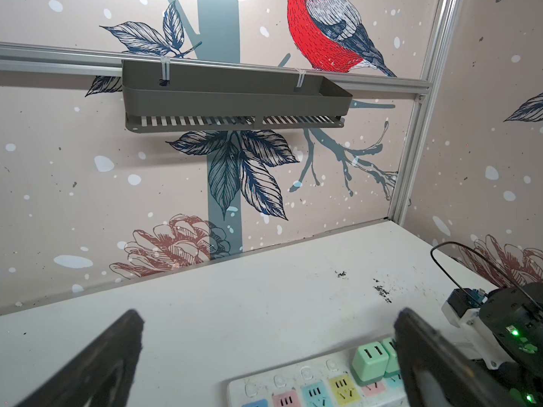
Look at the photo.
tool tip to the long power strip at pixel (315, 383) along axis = 14 cm
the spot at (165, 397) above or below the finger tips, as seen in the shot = below
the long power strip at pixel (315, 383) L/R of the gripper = right
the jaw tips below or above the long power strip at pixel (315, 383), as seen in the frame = above
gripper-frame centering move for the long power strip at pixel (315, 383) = right 7 cm, then down 32 cm
